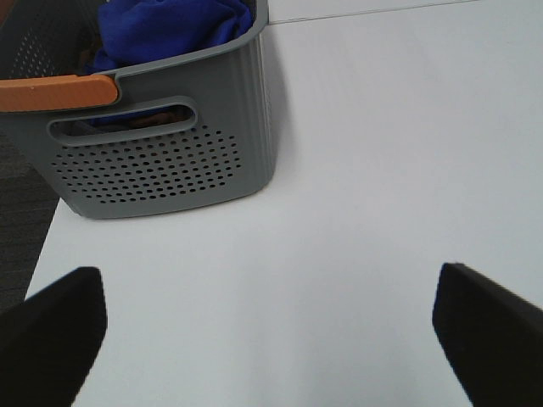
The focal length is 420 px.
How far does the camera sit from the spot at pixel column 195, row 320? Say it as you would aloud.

thirty-eight centimetres

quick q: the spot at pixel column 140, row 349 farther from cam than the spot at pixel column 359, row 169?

no

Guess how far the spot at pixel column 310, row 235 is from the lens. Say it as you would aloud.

forty-three centimetres

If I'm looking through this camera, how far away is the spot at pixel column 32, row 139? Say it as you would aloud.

thirty-six centimetres

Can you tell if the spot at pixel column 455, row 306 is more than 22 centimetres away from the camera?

no

